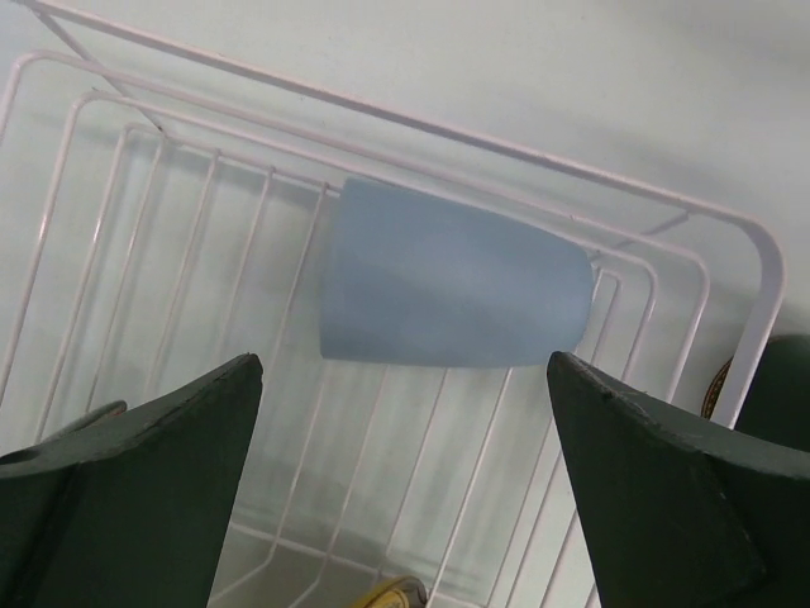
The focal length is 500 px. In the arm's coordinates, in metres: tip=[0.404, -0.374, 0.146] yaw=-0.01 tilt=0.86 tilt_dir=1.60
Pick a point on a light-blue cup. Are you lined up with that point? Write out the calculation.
Light-blue cup: at (449, 291)
Where the gripper would land if lowered straight down: (410, 349)
Error right in the image ≈ 0.015 m
Error up in the image ≈ 0.023 m
Image right, in the arm's axes = (cos(yaw), sin(yaw)) = (cos(-0.01), sin(-0.01)) = (1.000, -0.010)
Image up, in the arm's axes = (-sin(yaw), cos(yaw)) = (0.010, 1.000)
Move = error right × image right + error up × image up = 0.015 × (1.000, -0.010) + 0.023 × (0.010, 1.000) = (0.015, 0.023) m
New position = tip + move = (0.404, -0.374) + (0.015, 0.023) = (0.419, -0.351) m
Distance to move = √(0.015² + 0.023²) = 0.027 m
Lined up (within 0.02 m)? 0.027 ≥ 0.02, so no
